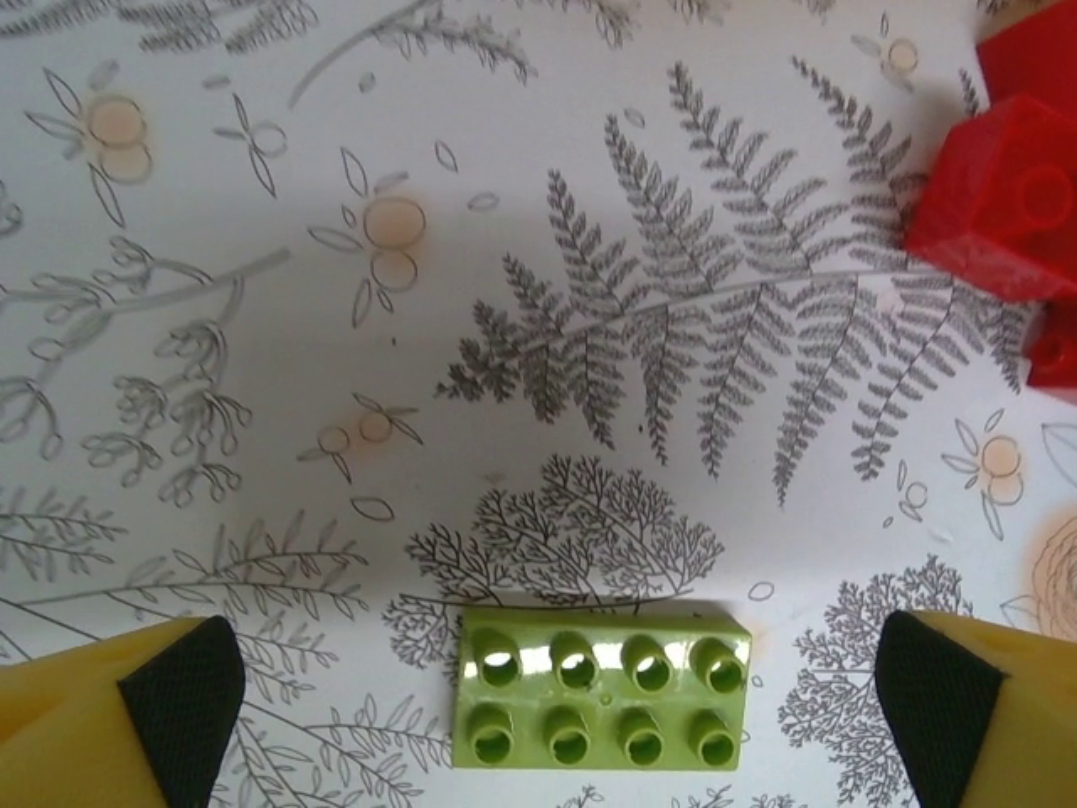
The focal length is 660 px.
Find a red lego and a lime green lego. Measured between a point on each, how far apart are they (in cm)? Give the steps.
Red lego: at (997, 214), depth ≈ 13.5 cm
Lime green lego: at (562, 691), depth ≈ 14.1 cm
Gap across the image ≈ 13.6 cm
Depth gap = 14.1 − 13.5 = 0.6 cm
Distance = √(gap across the image² + depth gap²) = √(13.6² + 0.6²) = 13.6 cm
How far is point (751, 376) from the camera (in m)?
0.15
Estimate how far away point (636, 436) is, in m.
0.15
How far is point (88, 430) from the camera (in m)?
0.13
